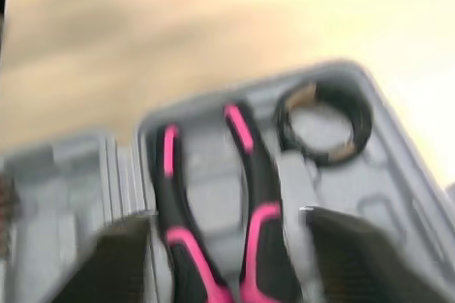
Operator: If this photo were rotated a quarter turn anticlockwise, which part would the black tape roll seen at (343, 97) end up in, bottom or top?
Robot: top
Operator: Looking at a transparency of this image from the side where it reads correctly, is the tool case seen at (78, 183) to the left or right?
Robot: left
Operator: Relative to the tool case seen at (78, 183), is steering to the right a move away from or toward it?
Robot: away from
